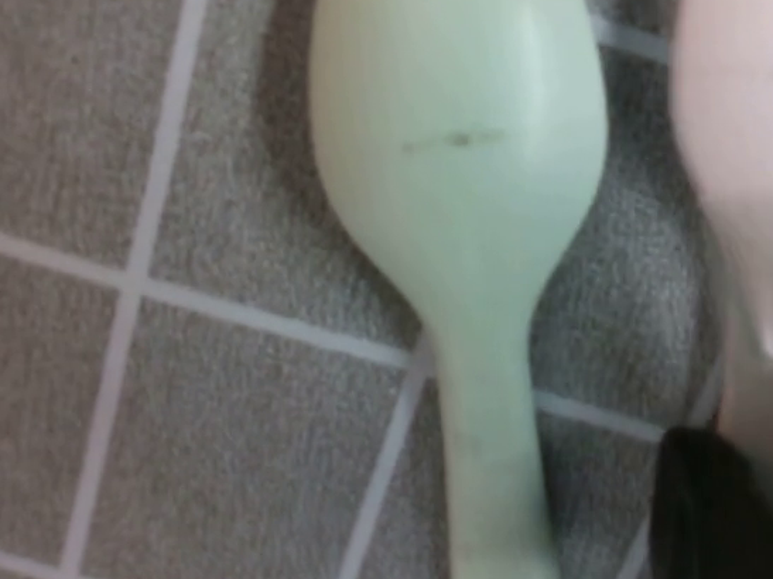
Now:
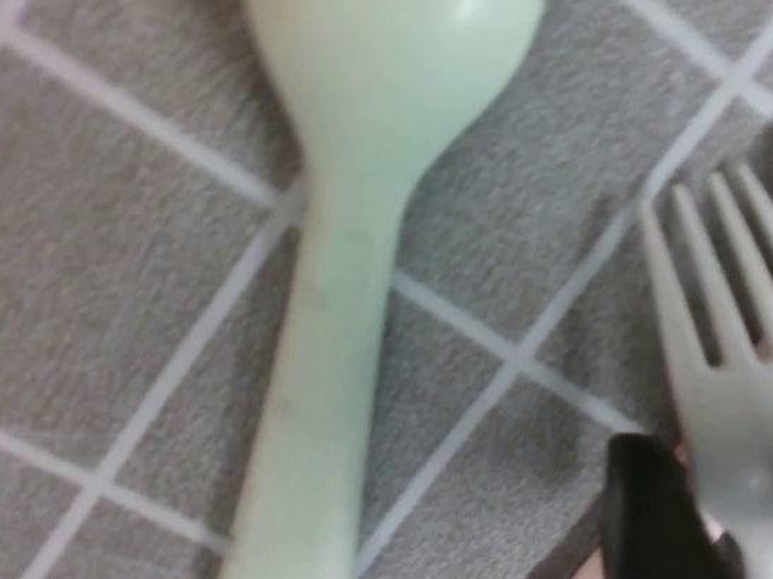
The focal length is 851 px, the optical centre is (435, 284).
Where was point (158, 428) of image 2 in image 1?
out of view
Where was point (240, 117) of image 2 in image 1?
[355, 297]
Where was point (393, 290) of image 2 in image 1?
[540, 412]
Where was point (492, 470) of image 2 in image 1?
hidden
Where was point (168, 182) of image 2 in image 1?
[310, 372]
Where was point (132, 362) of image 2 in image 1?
[323, 534]
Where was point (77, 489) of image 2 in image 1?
out of view
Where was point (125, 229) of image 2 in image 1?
[284, 422]
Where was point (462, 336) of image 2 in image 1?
[622, 437]
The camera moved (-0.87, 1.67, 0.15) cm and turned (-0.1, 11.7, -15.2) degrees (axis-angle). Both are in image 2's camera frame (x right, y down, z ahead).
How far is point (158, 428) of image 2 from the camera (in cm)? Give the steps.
In image 1: out of view, so can't triangulate
Estimated depth ≈ 12.0 cm
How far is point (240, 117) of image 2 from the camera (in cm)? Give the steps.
In image 1: (355, 297)
Lens distortion: small
Corrected for the turn = (355, 297) rotated by (0.1, -11.7, 15.2) degrees = (175, 250)
Shift in y = 250 - 117 = 133 px
Pixels from centre = 250 - 284 = -34 px
Depth = (focal length * move down - pixels from centre * move ahead) / shift = (851 * 1.67 - (-34) * 0.15) / 133 = (1421.17 - (-5.1)) / 133 = 1426.27 / 133 = 10.7 cm
